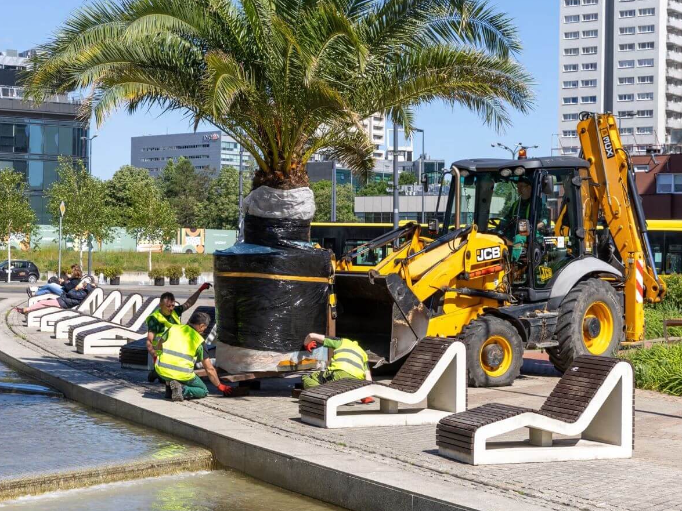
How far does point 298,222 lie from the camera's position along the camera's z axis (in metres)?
13.1

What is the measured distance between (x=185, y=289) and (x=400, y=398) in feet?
133

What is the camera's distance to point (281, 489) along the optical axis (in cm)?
880

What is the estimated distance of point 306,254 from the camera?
1303 centimetres

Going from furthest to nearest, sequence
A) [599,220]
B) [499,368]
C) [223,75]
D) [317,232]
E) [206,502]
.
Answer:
[317,232], [599,220], [499,368], [223,75], [206,502]

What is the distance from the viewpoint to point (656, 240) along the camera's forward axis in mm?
35424

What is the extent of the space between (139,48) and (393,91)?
10.9 feet

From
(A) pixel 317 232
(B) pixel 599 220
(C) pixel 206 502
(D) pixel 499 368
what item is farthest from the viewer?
(A) pixel 317 232

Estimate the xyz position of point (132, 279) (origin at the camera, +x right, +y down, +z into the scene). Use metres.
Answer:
(-11.34, 1.30, 57.76)

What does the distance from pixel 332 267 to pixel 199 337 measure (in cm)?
199

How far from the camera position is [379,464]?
8.65 meters

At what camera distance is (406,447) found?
372 inches

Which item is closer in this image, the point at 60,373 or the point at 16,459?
the point at 16,459

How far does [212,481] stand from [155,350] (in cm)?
424

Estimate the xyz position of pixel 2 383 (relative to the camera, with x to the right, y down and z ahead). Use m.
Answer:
(-4.51, 1.71, 14.10)

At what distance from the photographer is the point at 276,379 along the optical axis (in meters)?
14.4

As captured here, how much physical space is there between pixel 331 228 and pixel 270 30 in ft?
80.3

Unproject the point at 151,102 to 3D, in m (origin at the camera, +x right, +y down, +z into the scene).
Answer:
(-2.59, -2.09, 14.47)

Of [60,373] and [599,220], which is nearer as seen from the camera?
[60,373]

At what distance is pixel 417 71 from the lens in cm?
1392

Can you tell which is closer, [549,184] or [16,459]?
[16,459]

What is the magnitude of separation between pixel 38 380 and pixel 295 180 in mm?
4849

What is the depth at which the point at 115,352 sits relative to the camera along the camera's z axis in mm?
16934
